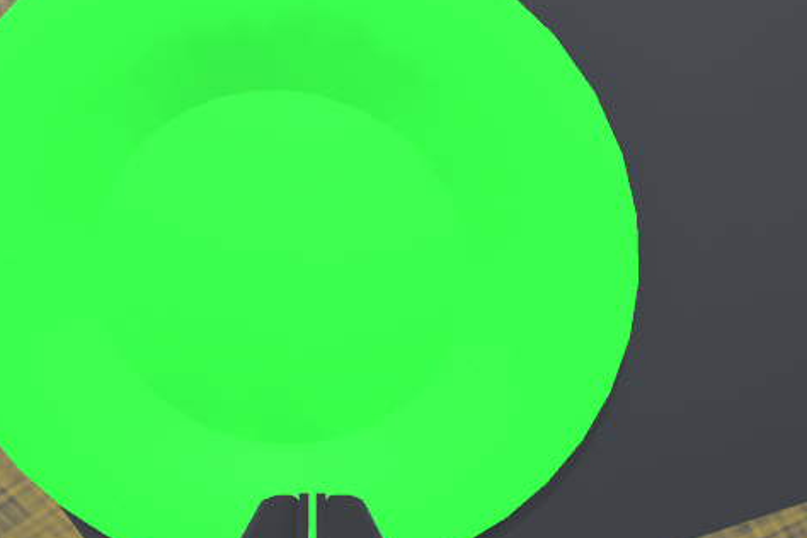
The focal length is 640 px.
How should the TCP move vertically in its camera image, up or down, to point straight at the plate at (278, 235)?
Up.
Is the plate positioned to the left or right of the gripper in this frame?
Left.
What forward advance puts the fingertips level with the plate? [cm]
11.8 cm.
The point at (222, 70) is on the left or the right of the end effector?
Left.
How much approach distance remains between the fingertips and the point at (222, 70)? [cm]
11.1 cm.
